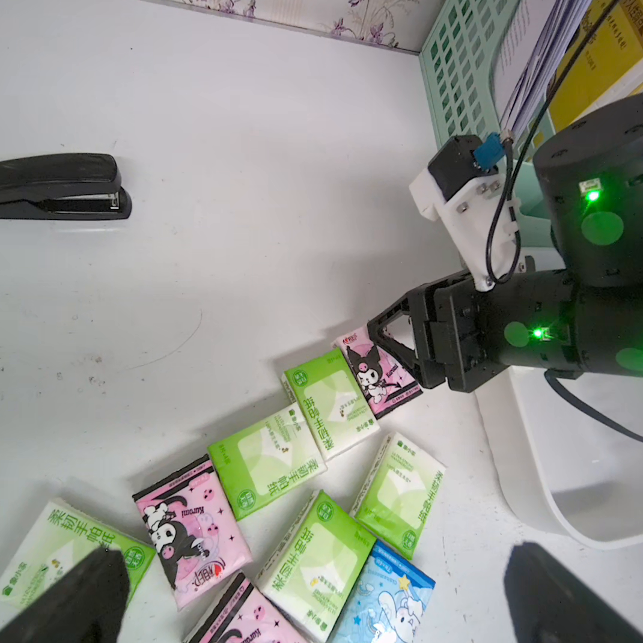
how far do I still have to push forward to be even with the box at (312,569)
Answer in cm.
Estimated 11.6 cm.

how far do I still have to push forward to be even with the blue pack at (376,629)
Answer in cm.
Estimated 9.7 cm.

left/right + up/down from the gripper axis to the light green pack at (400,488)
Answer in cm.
Move 6.3 cm to the right and 15.0 cm down.

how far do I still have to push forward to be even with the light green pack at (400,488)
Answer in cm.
Estimated 16.5 cm.

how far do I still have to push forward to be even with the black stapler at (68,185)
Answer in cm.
Estimated 26.8 cm.

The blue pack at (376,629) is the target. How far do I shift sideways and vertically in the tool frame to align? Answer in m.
The in-plane displacement from the gripper axis to the blue pack at (376,629) amounts to 0.039 m to the right and 0.201 m down.

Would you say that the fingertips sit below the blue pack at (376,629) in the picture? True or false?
False.

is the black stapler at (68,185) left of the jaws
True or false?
True.

